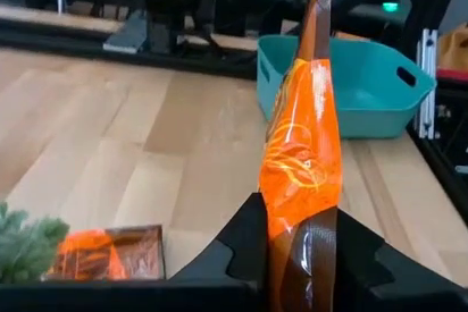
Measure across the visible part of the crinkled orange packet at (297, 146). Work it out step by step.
Physical size: about 1.7 cm
Opposite edges: (266, 146), (339, 146)
Apparent size = 339 - 266 = 73 px
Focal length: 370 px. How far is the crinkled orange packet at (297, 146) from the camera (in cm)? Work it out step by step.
Distance from the camera = focal length * physical size / apparent size = 370 * 1.7 / 73 = 8.6 cm
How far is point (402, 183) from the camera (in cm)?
40.1
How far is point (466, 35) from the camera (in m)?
1.113
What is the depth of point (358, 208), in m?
0.358
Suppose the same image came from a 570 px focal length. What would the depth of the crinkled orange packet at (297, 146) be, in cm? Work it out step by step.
Distance from the camera = focal length * physical size / apparent size = 570 * 1.7 / 73 = 13.3 cm
